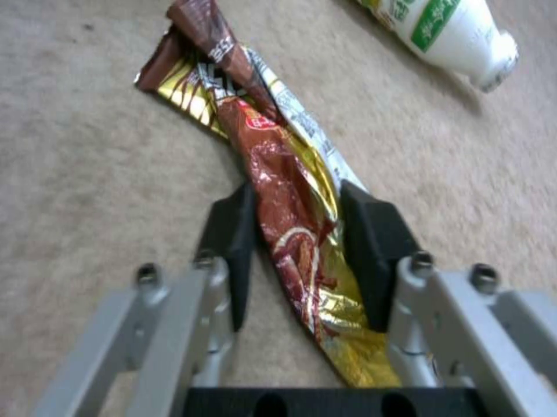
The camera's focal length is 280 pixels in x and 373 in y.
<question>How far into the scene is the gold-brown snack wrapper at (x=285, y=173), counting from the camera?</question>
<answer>13.3 cm</answer>
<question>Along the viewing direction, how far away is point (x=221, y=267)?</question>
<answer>8.9 cm</answer>
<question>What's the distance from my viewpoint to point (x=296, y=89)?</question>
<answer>18.9 cm</answer>
